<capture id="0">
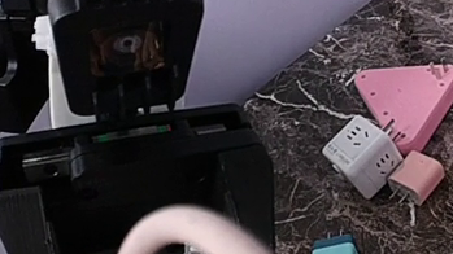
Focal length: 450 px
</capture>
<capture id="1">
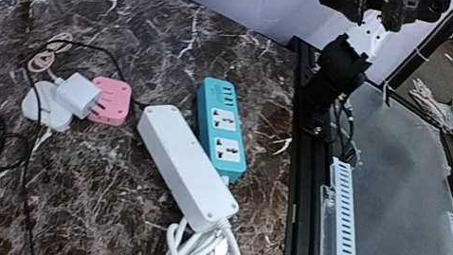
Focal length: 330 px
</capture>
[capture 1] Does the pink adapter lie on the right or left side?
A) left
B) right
A
